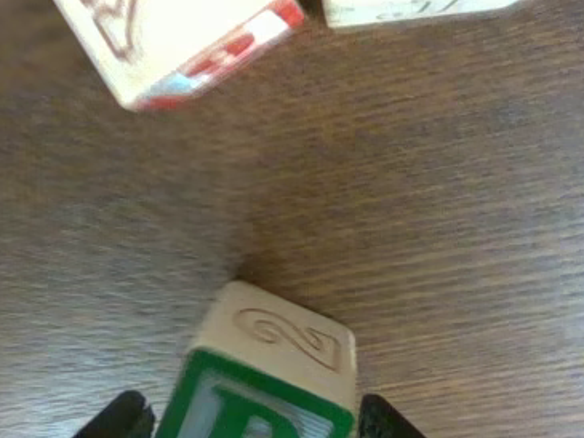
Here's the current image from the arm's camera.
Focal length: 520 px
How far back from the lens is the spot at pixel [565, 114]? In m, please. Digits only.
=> 0.104
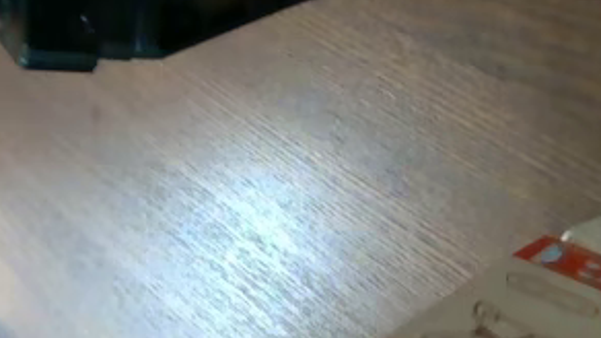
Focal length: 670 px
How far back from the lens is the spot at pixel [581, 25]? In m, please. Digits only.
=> 0.195
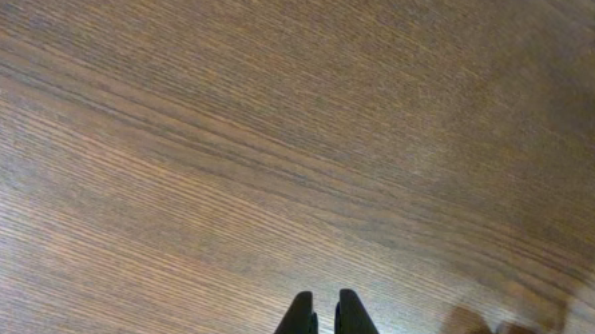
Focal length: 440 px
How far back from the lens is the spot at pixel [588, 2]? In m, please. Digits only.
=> 0.253
